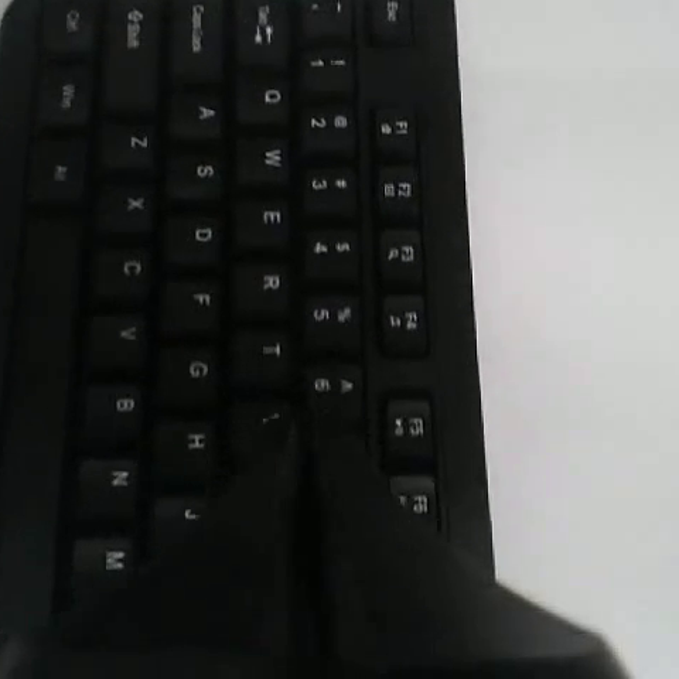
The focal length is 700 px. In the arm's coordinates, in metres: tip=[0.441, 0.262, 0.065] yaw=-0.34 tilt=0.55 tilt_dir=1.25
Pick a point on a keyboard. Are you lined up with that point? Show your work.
Keyboard: at (214, 246)
Going straight down, the gripper lands at: (299, 487)
Offset right in the image ≈ -0.025 m
Offset up in the image ≈ 0.063 m
Image right, in the arm's axes = (cos(yaw), sin(yaw)) = (cos(-0.34), sin(-0.34)) = (0.943, -0.333)
Image up, in the arm's axes = (-sin(yaw), cos(yaw)) = (0.333, 0.943)
Move = offset right × image right + offset up × image up = -0.025 × (0.943, -0.333) + 0.063 × (0.333, 0.943) = (-0.003, 0.068) m
Target = tip + move = (0.441, 0.262) + (-0.003, 0.068) = (0.438, 0.330) m
Length of the move = √((-0.003)² + 0.068²) = 0.068 m
Lined up (within 0.02 m)? 0.068 ≥ 0.02, so no
